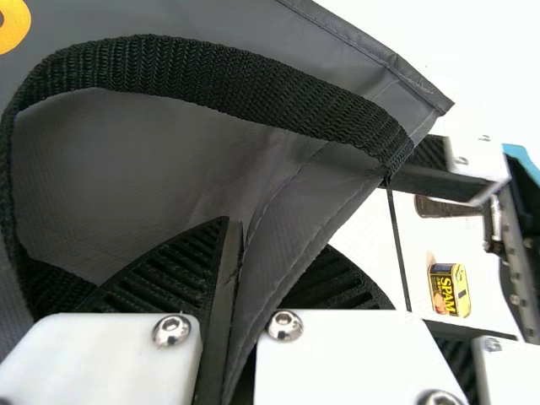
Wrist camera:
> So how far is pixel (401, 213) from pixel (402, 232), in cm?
Close to 3.3 cm.
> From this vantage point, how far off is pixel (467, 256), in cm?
Somewhere near 72.8 cm.
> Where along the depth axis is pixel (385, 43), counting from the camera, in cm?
The depth is 61.3 cm.
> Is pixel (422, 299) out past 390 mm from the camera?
Yes
